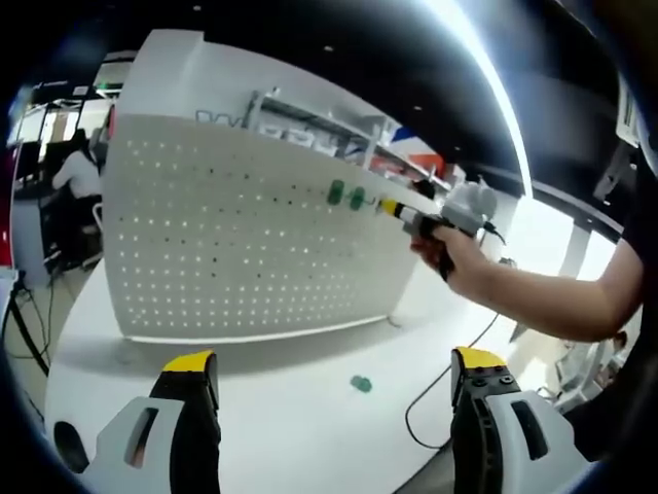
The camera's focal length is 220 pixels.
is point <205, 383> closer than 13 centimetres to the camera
yes
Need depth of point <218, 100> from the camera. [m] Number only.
1.889
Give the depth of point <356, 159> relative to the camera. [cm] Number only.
298.8
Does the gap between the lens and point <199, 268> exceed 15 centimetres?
yes
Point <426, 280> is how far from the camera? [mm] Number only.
1127
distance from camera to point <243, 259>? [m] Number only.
0.325
